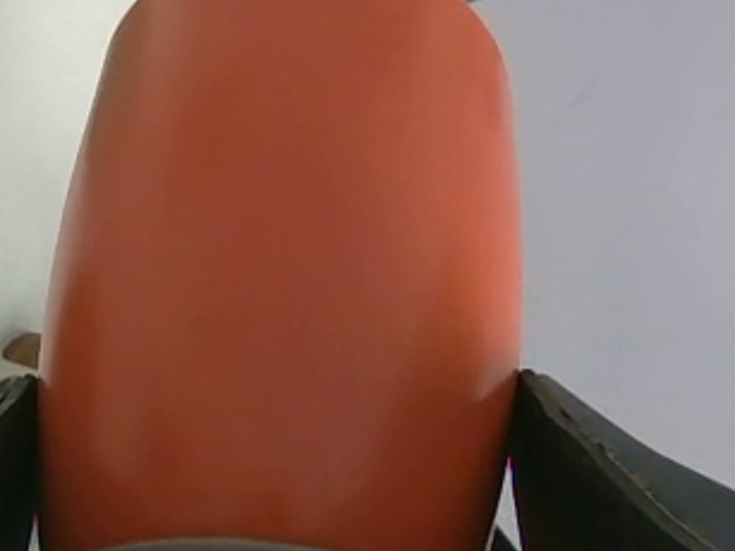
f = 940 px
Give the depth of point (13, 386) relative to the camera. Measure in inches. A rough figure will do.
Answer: Approx. 5 inches
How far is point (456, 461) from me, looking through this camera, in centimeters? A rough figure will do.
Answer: Approx. 12 centimeters
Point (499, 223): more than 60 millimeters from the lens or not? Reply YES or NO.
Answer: YES
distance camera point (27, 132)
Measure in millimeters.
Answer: Approx. 448 millimeters
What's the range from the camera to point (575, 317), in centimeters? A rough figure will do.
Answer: Approx. 83 centimeters
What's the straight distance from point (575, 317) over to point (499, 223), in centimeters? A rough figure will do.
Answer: Approx. 70 centimeters
